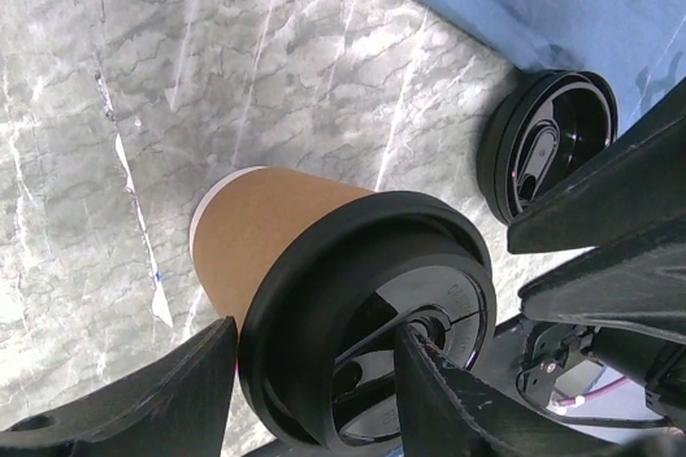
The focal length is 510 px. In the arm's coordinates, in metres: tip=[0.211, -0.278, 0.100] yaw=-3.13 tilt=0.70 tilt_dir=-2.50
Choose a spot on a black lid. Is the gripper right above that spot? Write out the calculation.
Black lid: at (556, 121)
Going straight down, the gripper lands at: (313, 333)
Offset right in the picture ≈ 0.202 m
Offset up in the picture ≈ 0.029 m
Picture right, in the arm's axes = (cos(yaw), sin(yaw)) = (cos(-3.13), sin(-3.13)) = (-1.000, -0.012)
Picture up, in the arm's axes = (-sin(yaw), cos(yaw)) = (0.012, -1.000)
Move = offset right × picture right + offset up × picture up = 0.202 × (-1.000, -0.012) + 0.029 × (0.012, -1.000) = (-0.202, -0.031) m
Target = tip + move = (0.211, -0.278) + (-0.202, -0.031) = (0.009, -0.309) m
Length of the move = √((-0.202)² + (-0.031)²) = 0.204 m
Lined up (within 0.02 m)? 0.204 ≥ 0.02, so no
